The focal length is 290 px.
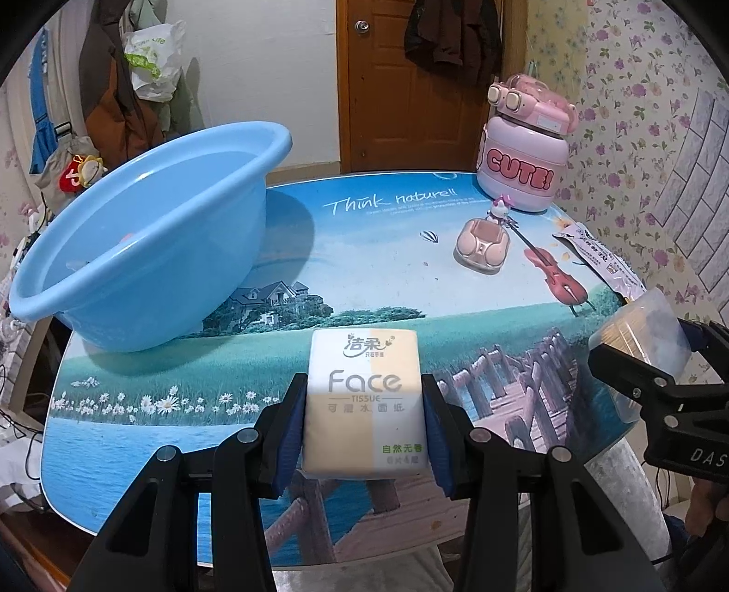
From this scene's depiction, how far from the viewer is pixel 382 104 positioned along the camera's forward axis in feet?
4.19

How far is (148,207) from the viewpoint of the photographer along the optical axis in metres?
0.23

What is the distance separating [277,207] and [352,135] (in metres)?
1.37

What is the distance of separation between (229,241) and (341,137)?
1.52m

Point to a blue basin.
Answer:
[148,235]

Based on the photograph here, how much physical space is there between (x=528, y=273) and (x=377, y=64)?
1472 millimetres

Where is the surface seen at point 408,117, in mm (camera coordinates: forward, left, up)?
(1349, -244, 1003)

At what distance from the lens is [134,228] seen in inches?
8.78

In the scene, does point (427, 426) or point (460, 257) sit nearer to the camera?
point (427, 426)

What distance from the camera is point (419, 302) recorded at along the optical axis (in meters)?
0.19

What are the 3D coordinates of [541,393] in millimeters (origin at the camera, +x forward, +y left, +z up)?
(138, -105, -56)

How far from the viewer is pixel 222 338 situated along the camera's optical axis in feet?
0.54

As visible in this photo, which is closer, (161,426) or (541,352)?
(161,426)

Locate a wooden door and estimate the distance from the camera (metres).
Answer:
(411,88), 1.216 metres

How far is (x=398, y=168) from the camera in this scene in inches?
62.69

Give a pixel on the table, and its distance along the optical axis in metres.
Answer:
(388, 272), 0.208 metres

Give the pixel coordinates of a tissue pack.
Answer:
(365, 402)

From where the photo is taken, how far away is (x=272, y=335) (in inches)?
6.61

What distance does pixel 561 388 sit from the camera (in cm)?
13.8

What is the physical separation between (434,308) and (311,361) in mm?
101

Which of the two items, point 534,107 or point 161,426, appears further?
point 534,107
